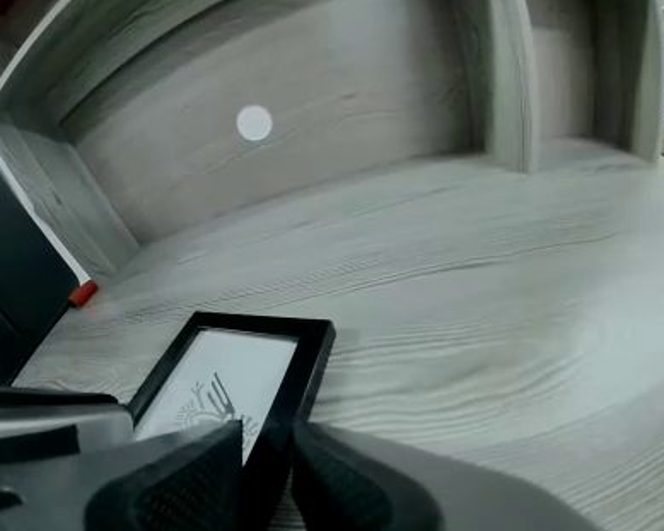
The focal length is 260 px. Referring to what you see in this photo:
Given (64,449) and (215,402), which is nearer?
(64,449)

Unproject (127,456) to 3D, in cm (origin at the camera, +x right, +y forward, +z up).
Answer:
(-5.4, 4.5, -5.3)

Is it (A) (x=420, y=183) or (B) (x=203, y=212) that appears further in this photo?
(B) (x=203, y=212)

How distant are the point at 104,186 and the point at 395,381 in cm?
52.5

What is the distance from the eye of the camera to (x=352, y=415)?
0.110 m

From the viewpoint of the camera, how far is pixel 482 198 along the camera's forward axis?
0.242 metres

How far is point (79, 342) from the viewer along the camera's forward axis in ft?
0.660

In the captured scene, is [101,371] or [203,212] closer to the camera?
[101,371]

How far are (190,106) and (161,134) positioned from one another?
0.211ft

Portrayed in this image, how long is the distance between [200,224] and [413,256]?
35.0cm

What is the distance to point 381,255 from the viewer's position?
0.205m

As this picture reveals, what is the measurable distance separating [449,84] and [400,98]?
7.3cm

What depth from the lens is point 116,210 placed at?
1.216 ft

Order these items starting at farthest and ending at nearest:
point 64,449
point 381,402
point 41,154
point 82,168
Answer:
point 82,168, point 41,154, point 381,402, point 64,449

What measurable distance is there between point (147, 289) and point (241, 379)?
0.734 feet

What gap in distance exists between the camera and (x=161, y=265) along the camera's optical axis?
0.305m

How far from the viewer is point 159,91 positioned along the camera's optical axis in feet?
0.922

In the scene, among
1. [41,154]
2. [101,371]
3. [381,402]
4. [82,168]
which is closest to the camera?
[381,402]

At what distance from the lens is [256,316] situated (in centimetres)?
15.9

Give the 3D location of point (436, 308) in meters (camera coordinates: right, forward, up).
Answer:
(0.062, 0.152, -0.024)

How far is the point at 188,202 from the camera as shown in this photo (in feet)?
1.268

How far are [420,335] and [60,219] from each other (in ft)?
1.556

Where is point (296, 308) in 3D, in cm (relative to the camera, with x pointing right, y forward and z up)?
(-2.4, 17.7, -3.0)
